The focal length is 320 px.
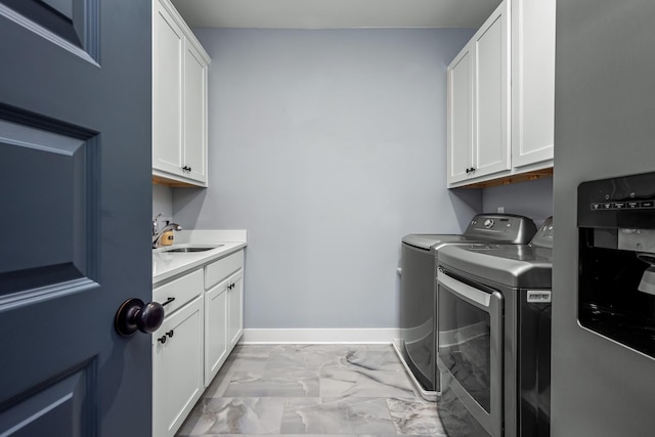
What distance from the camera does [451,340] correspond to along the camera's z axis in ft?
5.08

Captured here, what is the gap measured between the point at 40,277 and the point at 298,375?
2045 mm

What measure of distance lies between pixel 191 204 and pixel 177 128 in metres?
0.78

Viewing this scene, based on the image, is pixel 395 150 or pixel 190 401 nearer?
pixel 190 401

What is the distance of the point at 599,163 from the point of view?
0.58 meters

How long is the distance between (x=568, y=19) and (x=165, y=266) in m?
1.56

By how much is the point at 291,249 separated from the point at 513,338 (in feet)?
6.26

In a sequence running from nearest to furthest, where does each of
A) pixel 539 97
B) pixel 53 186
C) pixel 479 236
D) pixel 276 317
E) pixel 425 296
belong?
pixel 53 186 → pixel 539 97 → pixel 425 296 → pixel 479 236 → pixel 276 317

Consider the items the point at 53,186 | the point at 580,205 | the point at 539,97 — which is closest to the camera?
the point at 53,186

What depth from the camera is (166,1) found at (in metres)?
1.86

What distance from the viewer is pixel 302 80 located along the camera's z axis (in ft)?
8.87

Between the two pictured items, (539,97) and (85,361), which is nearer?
(85,361)

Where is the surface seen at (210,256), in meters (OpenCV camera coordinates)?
(-0.67, 0.22, 1.83)

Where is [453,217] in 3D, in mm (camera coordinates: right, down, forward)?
(1086, -9, 2748)

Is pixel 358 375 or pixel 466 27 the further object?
pixel 466 27

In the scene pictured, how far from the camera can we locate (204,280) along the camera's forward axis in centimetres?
179

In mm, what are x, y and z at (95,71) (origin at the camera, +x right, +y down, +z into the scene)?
(-363, -231, 501)

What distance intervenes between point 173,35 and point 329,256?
191 centimetres

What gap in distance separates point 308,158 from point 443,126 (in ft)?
3.88

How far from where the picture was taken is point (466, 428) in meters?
1.39

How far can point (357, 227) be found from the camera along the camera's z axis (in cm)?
274

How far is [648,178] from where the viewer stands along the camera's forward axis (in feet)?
1.61

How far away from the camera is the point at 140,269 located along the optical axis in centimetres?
63
